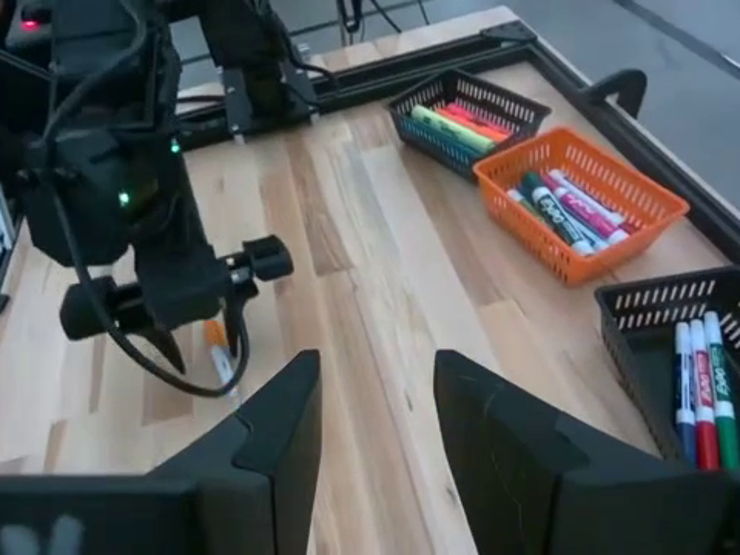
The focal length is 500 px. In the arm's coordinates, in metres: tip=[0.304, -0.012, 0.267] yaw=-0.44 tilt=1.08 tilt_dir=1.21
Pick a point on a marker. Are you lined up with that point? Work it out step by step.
Marker: pixel (714, 332)
Where the gripper would land if it went straight down: below the picture
Gap right in the picture ≈ 0.249 m
Gap up in the picture ≈ 0.164 m
Picture right, in the arm's axes = (cos(yaw), sin(yaw)) = (cos(-0.44), sin(-0.44)) = (0.905, -0.426)
Picture up, in the arm's axes = (-sin(yaw), cos(yaw)) = (0.426, 0.905)
Move = gap right × picture right + gap up × picture up = 0.249 × (0.905, -0.426) + 0.164 × (0.426, 0.905) = (0.295, 0.042) m
Target = tip + move = (0.304, -0.012) + (0.295, 0.042) = (0.599, 0.030) m
Distance to move = √(0.295² + 0.042²) = 0.298 m
Lined up (within 0.02 m)? 0.298 ≥ 0.02, so no
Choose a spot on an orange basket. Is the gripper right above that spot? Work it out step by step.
Orange basket: pixel (622, 187)
Where the gripper would land if it went straight down: below the picture
Gap right in the picture ≈ 0.228 m
Gap up in the picture ≈ 0.312 m
Picture right, in the arm's axes = (cos(yaw), sin(yaw)) = (cos(-0.44), sin(-0.44)) = (0.905, -0.426)
Picture up, in the arm's axes = (-sin(yaw), cos(yaw)) = (0.426, 0.905)
Move = gap right × picture right + gap up × picture up = 0.228 × (0.905, -0.426) + 0.312 × (0.426, 0.905) = (0.339, 0.185) m
Target = tip + move = (0.304, -0.012) + (0.339, 0.185) = (0.643, 0.173) m
Distance to move = √(0.339² + 0.185²) = 0.386 m
Lined up (within 0.02 m)? 0.386 ≥ 0.02, so no
